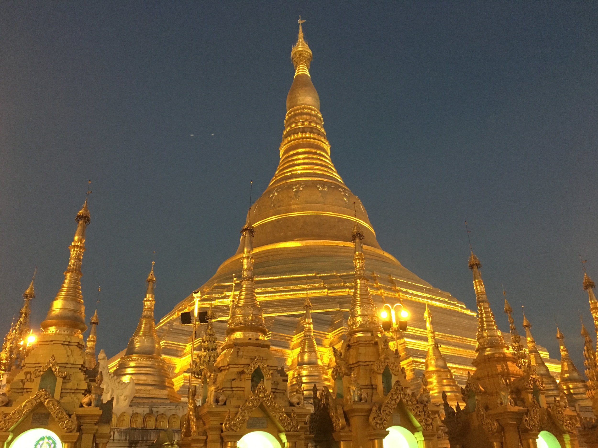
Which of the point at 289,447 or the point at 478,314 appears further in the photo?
the point at 478,314

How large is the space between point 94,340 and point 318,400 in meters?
15.2

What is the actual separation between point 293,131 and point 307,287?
721 inches

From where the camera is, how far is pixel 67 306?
10195 mm

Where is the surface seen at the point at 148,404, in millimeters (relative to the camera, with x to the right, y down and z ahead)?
(-5178, 6210, 17844)

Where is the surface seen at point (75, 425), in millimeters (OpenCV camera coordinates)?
(-3789, 3418, 8797)

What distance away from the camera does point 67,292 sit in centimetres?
1045

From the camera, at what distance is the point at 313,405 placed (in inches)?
411

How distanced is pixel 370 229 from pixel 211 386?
30.9 meters

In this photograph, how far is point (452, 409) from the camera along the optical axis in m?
12.0

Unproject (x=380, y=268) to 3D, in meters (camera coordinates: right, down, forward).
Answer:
(4.99, 2.73, 31.80)

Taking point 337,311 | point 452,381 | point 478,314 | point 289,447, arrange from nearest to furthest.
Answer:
point 289,447
point 478,314
point 452,381
point 337,311

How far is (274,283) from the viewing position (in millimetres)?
29297

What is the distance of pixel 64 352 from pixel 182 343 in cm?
1578

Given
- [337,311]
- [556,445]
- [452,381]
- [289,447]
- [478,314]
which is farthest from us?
[337,311]

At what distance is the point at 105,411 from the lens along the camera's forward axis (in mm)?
9469

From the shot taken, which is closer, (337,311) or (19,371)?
(19,371)

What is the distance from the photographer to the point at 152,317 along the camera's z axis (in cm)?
2092

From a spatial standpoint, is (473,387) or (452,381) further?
(452,381)

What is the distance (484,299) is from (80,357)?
372 inches

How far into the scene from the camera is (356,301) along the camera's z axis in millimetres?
10688

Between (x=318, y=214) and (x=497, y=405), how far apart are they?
25.7m

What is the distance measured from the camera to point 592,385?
15.8 m
